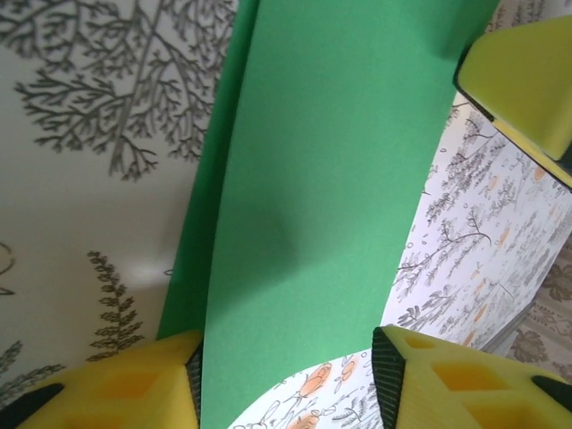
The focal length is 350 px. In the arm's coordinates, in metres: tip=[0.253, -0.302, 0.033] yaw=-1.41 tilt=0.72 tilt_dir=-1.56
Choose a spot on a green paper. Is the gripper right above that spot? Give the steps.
Green paper: pixel (185, 303)
Spot straight below the gripper: (257, 306)
Offset right in the image ≈ -0.020 m
Offset up in the image ≈ 0.013 m
Image right, in the arm's axes = (cos(yaw), sin(yaw)) = (cos(-1.41), sin(-1.41)) = (0.160, -0.987)
Image up, in the arm's axes = (-sin(yaw), cos(yaw)) = (0.987, 0.160)
Move = offset right × image right + offset up × image up = -0.020 × (0.160, -0.987) + 0.013 × (0.987, 0.160) = (0.010, 0.022) m
Goal = tip + move = (0.253, -0.302) + (0.010, 0.022) = (0.263, -0.280) m
Length of the move = √(0.010² + 0.022²) = 0.024 m
Lined up (within 0.02 m)? 0.024 ≥ 0.02, so no
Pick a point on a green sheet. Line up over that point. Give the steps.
Green sheet: pixel (346, 94)
Spot straight below the gripper: (257, 306)
Offset right in the image ≈ 0.033 m
Offset up in the image ≈ 0.056 m
Image right, in the arm's axes = (cos(yaw), sin(yaw)) = (cos(-1.41), sin(-1.41)) = (0.160, -0.987)
Image up, in the arm's axes = (-sin(yaw), cos(yaw)) = (0.987, 0.160)
Move = offset right × image right + offset up × image up = 0.033 × (0.160, -0.987) + 0.056 × (0.987, 0.160) = (0.061, -0.024) m
Goal = tip + move = (0.253, -0.302) + (0.061, -0.024) = (0.314, -0.326) m
Length of the move = √(0.061² + (-0.024)²) = 0.066 m
Lined up already (within 0.02 m)? 0.066 ≥ 0.02, so no
